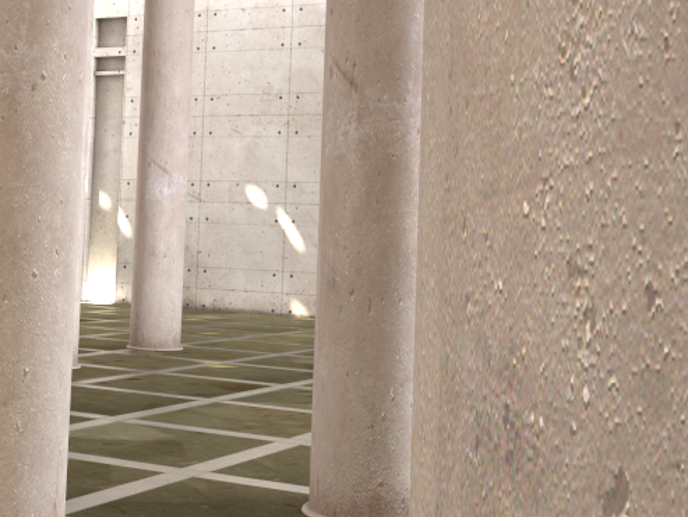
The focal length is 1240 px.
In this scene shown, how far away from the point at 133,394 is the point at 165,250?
5656mm

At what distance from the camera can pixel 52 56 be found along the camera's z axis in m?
6.16

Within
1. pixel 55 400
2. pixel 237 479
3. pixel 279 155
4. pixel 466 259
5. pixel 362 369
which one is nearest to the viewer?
pixel 466 259

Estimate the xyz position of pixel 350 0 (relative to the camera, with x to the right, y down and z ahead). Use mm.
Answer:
(48, -1651, 7899)

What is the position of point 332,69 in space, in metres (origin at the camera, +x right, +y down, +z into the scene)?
(-0.07, -1.23, 8.01)

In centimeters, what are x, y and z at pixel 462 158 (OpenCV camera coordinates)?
(17, -14, 178)

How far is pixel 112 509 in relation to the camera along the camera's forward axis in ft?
25.9

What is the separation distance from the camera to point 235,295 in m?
29.8

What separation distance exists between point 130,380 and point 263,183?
15126 millimetres

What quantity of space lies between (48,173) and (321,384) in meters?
2.61

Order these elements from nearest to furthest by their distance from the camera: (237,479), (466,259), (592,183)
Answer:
(592,183) < (466,259) < (237,479)

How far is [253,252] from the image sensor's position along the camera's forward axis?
1167 inches

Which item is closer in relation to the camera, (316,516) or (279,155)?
(316,516)

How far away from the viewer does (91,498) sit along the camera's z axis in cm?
817

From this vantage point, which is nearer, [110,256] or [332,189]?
[332,189]

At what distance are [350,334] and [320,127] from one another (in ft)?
70.2

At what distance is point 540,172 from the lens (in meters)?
1.67

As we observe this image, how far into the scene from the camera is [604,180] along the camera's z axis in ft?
5.30

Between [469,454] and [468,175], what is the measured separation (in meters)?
0.38

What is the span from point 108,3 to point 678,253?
31.2 meters

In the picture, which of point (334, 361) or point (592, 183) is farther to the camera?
point (334, 361)

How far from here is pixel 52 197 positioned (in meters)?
6.20

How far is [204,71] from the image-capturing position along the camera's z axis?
30.2 metres
